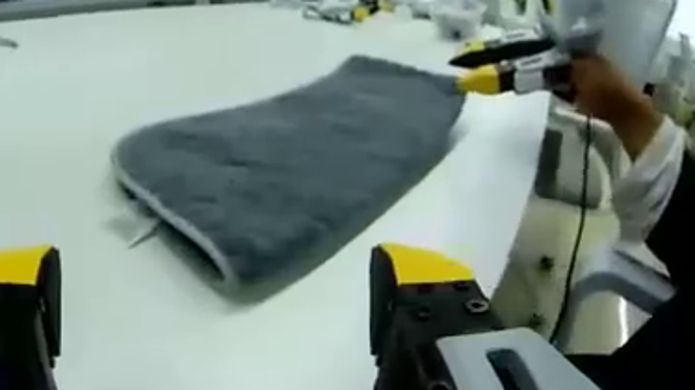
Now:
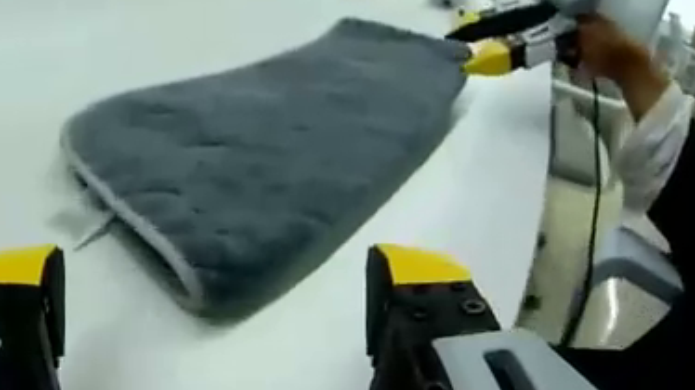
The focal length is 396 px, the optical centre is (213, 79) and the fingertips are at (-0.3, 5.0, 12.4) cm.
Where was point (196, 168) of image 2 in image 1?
[228, 184]
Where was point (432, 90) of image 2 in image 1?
[430, 120]
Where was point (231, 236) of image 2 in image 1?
[257, 235]
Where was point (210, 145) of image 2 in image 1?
[238, 165]
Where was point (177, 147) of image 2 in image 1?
[213, 166]
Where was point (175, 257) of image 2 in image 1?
[214, 250]
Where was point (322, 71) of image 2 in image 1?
[332, 104]
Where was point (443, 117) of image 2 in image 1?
[440, 142]
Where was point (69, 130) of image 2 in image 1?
[117, 152]
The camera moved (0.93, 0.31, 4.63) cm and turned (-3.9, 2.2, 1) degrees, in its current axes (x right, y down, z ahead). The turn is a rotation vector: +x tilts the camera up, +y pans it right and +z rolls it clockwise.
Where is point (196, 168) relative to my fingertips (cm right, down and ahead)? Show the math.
In image 1: (228, 184)
Lens distortion: too large to triangulate
Estimated depth: about 19.6 cm
Right of the camera = (x - centre x) * depth / focal length = (196 - 213) * 19.6 / 396 = -0.8 cm
Down from the camera = (y - centre y) * depth / focal length = (168 - 79) * 19.6 / 396 = 4.4 cm
Offset = (right, down, depth) - fingertips = (-0.8, 4.4, 19.6) - (-0.3, 5.0, 12.4) = (-0.5, -0.6, 7.2) cm
If I closed now, would that point be between the fingertips? no
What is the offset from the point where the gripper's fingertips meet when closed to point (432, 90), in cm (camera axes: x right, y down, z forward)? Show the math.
In image 1: (430, 120)
Lens distortion: too large to triangulate
Estimated depth: about 29.2 cm
Right of the camera: about 18.1 cm
Down from the camera: about 0.9 cm
Offset = (right, down, depth) - fingertips = (18.1, 0.9, 29.2) - (-0.3, 5.0, 12.4) = (18.4, -4.1, 16.8) cm
If I closed now, would that point be between the fingertips? no
